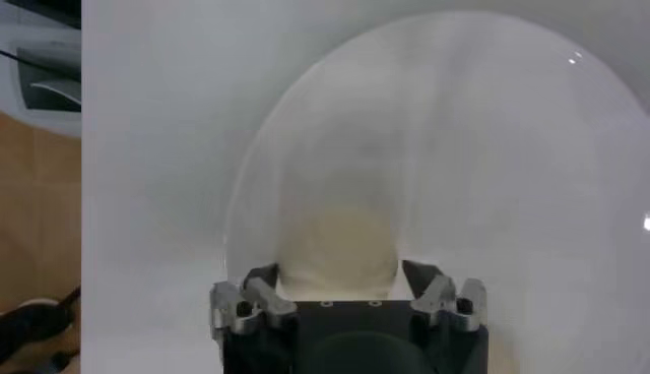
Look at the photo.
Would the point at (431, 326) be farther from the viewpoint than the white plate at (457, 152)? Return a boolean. false
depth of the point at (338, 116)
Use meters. 0.223m
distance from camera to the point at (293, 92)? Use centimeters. 21.6cm
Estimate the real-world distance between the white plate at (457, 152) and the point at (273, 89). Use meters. 0.135m
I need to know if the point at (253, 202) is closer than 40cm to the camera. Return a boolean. true
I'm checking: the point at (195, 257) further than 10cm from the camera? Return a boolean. true
